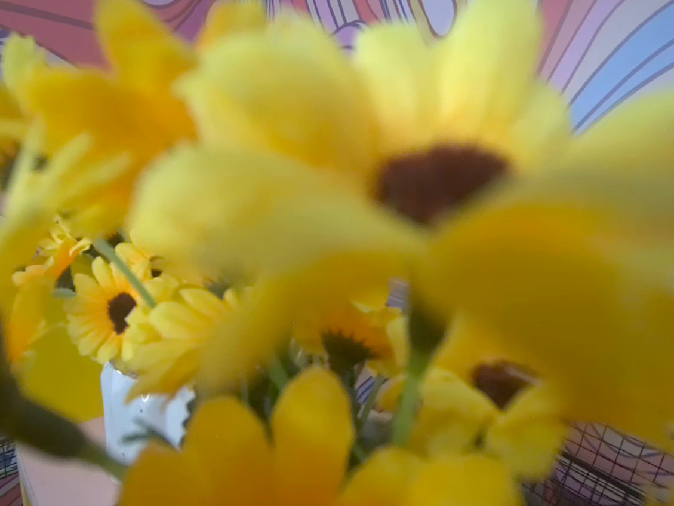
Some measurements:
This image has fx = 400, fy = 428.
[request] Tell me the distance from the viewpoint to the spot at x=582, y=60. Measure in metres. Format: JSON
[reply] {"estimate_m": 0.380}
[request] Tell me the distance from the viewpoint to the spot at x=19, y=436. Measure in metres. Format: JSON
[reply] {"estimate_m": 0.057}
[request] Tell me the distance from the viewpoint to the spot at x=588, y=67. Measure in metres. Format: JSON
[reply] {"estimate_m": 0.377}
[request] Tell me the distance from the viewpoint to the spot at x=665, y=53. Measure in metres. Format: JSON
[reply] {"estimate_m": 0.346}
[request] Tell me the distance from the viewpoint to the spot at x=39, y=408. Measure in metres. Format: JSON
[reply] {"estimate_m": 0.060}
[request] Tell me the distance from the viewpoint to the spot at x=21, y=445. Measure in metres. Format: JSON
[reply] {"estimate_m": 0.058}
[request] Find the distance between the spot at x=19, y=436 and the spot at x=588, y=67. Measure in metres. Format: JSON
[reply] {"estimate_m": 0.458}
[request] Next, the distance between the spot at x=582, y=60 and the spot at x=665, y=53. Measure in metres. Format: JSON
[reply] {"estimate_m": 0.059}
